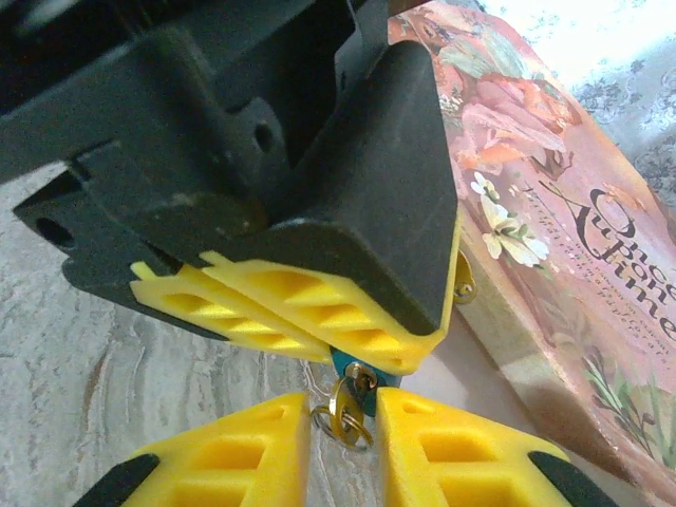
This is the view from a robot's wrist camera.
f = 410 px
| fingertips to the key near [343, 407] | 0.1 centimetres |
